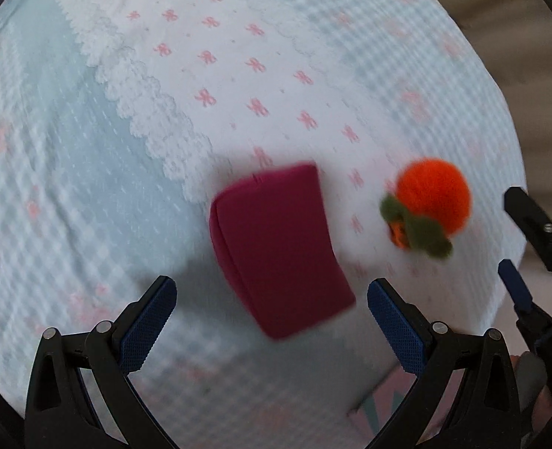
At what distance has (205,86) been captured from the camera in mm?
133

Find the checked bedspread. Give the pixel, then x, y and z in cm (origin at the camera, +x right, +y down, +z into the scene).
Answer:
[87, 195], at (-12.5, -1.8, 11.4)

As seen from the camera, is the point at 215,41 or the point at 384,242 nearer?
the point at 215,41

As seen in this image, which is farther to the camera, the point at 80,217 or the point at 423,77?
the point at 423,77

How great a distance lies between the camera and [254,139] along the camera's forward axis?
0.147 m

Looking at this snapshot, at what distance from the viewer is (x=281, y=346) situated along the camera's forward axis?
0.161m

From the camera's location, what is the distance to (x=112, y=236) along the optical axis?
122 millimetres

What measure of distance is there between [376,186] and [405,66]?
162 millimetres

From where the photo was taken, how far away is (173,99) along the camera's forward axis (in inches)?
5.00

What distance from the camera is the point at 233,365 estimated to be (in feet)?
0.497

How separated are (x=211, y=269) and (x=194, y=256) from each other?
14mm

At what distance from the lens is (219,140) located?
140mm

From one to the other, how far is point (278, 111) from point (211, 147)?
2.17 inches

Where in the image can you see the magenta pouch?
(278, 252)

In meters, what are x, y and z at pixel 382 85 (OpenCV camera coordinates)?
(0.104, -0.134, 0.175)

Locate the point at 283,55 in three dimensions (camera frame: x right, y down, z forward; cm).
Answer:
(0.7, -13.5, 14.8)

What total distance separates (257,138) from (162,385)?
0.206m

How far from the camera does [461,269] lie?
230mm

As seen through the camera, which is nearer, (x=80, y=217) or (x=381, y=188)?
(x=80, y=217)
